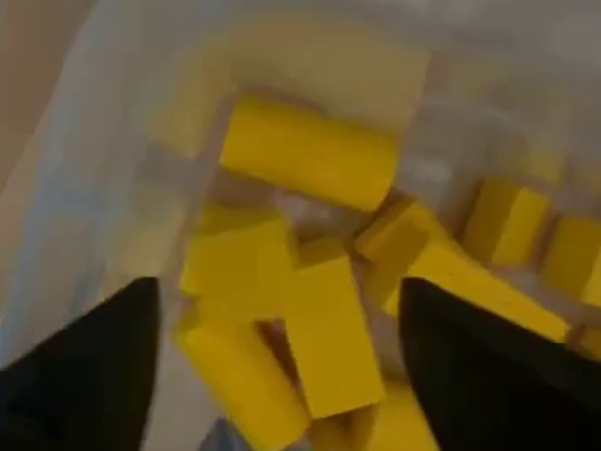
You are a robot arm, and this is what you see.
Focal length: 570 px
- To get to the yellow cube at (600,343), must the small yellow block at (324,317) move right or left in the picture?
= right
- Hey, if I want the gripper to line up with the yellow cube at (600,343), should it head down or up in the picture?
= down
